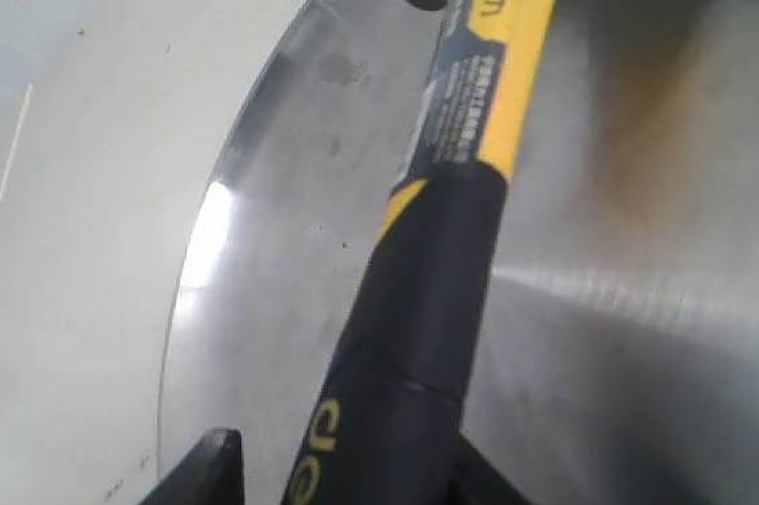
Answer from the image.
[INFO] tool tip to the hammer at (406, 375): 3.7 cm
